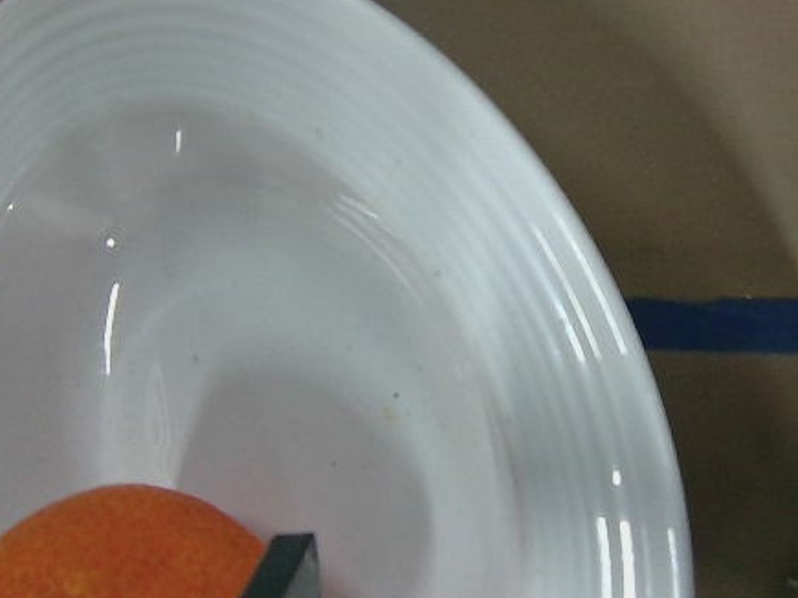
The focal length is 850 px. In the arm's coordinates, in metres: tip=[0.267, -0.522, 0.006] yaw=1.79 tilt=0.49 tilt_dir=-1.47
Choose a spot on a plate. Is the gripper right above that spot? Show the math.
Plate: at (246, 263)
Going straight down, the gripper lands at: (572, 547)
Gap right in the picture ≈ -0.079 m
Gap up in the picture ≈ 0.053 m
Picture right, in the arm's axes = (cos(yaw), sin(yaw)) = (cos(1.79), sin(1.79)) = (-0.217, 0.976)
Picture up, in the arm's axes = (-sin(yaw), cos(yaw)) = (-0.976, -0.217)
Move = gap right × picture right + gap up × picture up = -0.079 × (-0.217, 0.976) + 0.053 × (-0.976, -0.217) = (-0.035, -0.089) m
Goal = tip + move = (0.267, -0.522) + (-0.035, -0.089) = (0.232, -0.611) m
Length of the move = √((-0.035)² + (-0.089)²) = 0.096 m
Lined up (within 0.02 m)? 0.096 ≥ 0.02, so no
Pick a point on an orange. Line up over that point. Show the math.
Orange: at (121, 571)
Going straight down, the gripper lands at: (572, 547)
Gap right in the picture ≈ -0.080 m
Gap up in the picture ≈ -0.006 m
Picture right, in the arm's axes = (cos(yaw), sin(yaw)) = (cos(1.79), sin(1.79)) = (-0.217, 0.976)
Picture up, in the arm's axes = (-sin(yaw), cos(yaw)) = (-0.976, -0.217)
Move = gap right × picture right + gap up × picture up = -0.080 × (-0.217, 0.976) + (-0.006) × (-0.976, -0.217) = (0.023, -0.077) m
Goal = tip + move = (0.267, -0.522) + (0.023, -0.077) = (0.290, -0.599) m
Length of the move = √(0.023² + (-0.077)²) = 0.080 m
Already lined up (within 0.02 m)? 0.080 ≥ 0.02, so no
